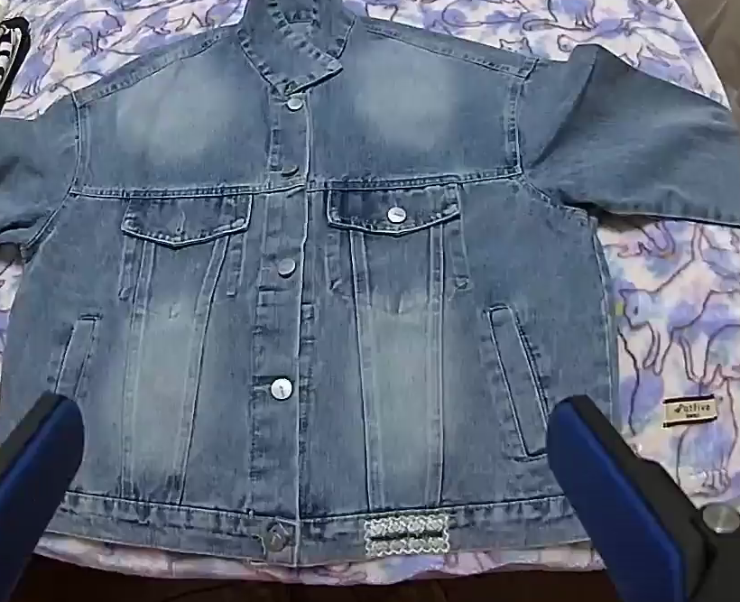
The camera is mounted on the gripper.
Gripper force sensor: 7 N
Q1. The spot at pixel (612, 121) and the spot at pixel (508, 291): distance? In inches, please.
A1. Roughly 9.3 inches.

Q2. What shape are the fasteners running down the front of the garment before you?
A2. Round

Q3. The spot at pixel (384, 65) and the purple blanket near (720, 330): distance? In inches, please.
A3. Roughly 18.0 inches.

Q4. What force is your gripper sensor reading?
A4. 7 N

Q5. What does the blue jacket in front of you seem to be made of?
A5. It seems to be made of denim.

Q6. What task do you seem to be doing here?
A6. Handling a laid-out jacket, perhaps to fold it

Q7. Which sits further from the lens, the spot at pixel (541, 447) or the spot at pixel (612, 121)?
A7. The spot at pixel (612, 121).

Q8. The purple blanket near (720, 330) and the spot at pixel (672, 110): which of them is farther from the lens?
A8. The spot at pixel (672, 110).

